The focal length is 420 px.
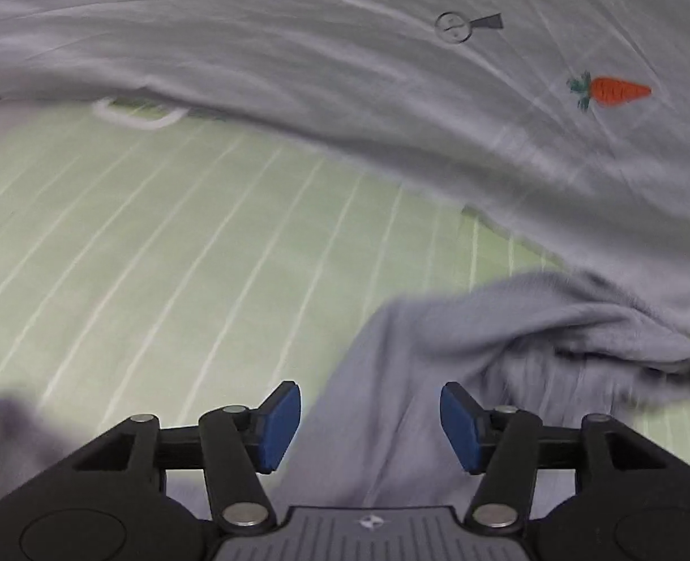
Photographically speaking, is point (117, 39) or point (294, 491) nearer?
point (294, 491)

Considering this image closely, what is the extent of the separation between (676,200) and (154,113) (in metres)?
0.510

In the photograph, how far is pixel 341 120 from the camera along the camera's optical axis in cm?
35.8

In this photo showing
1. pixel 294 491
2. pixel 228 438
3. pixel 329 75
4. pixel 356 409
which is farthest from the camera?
pixel 329 75

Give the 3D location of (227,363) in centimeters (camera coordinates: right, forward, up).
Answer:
(-6.6, 22.7, -4.6)

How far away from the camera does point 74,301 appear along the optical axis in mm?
219

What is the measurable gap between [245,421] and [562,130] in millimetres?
342

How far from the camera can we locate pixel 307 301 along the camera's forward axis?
269 millimetres

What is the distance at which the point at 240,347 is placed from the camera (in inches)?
9.29

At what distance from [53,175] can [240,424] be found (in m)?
0.298

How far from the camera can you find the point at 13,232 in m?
0.232

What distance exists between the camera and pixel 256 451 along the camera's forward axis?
0.089 m

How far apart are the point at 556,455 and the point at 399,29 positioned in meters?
0.319

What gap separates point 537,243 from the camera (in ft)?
1.252

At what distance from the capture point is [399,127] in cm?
35.0

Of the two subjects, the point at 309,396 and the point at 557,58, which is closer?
the point at 309,396

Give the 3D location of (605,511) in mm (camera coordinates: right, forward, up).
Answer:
(42, 51, -38)

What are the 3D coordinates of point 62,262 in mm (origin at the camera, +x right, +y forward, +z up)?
(-187, 232, 12)

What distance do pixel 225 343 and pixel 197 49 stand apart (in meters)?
0.269

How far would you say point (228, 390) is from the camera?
0.218 m

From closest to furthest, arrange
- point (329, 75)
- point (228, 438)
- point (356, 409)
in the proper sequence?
point (228, 438), point (356, 409), point (329, 75)

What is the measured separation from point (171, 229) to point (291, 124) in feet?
0.523

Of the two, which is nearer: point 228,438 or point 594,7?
point 228,438
